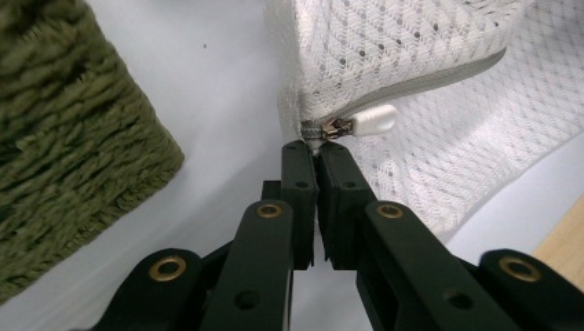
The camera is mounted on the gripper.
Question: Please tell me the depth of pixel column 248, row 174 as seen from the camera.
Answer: 5.1 in.

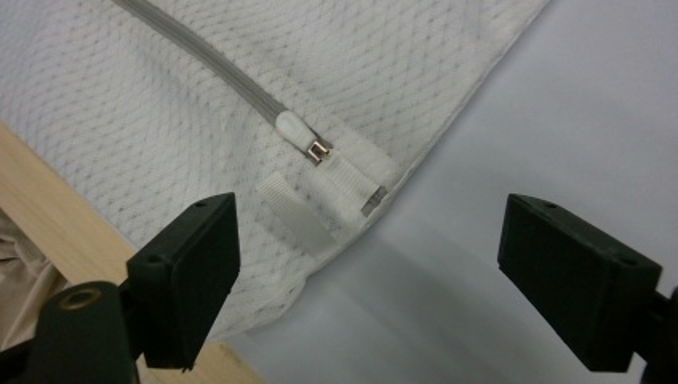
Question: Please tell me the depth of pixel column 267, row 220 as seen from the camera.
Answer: 5.8 in.

